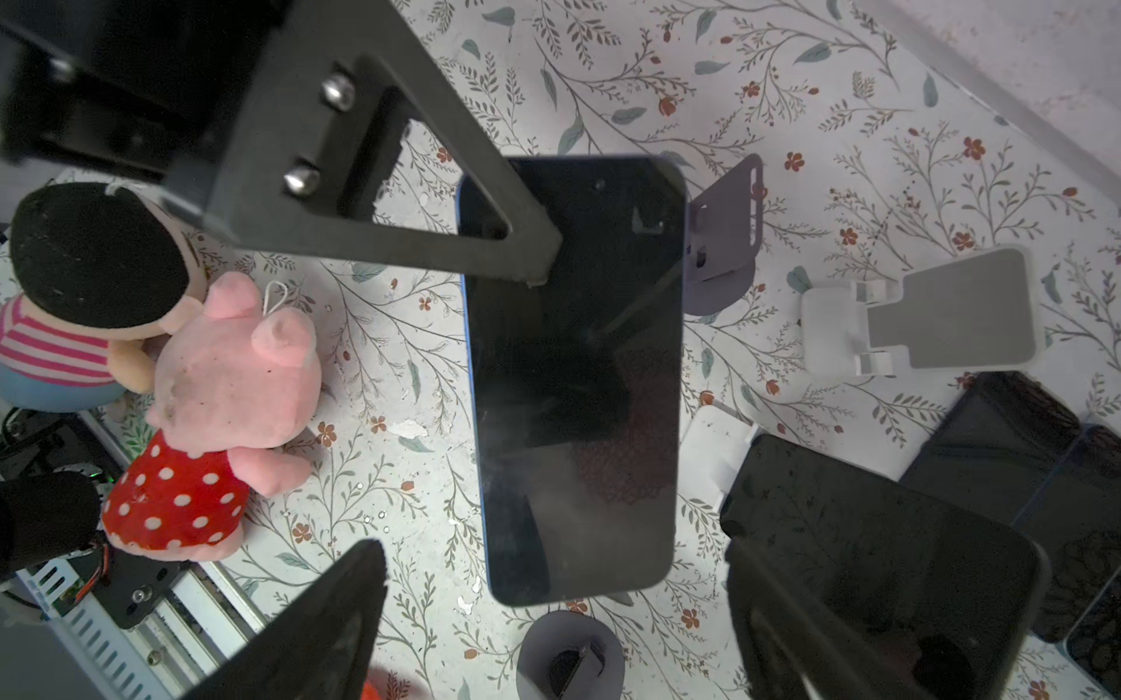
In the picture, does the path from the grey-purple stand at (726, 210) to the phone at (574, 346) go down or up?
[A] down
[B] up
A
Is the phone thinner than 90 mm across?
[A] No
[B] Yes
B
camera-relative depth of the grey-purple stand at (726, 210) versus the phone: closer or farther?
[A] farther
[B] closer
A
